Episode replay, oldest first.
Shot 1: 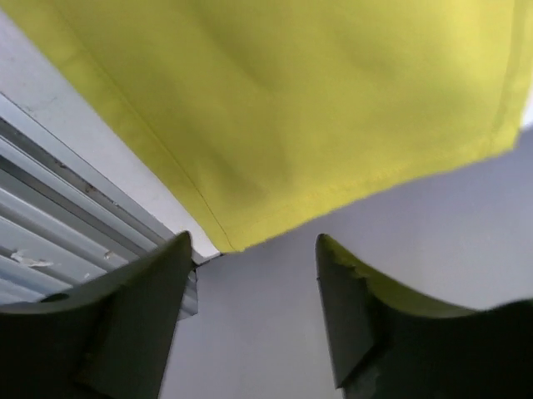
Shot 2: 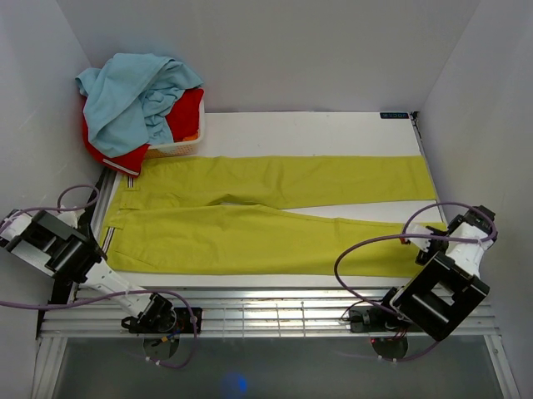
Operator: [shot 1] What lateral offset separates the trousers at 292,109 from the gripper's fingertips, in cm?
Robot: 1.7 cm right.
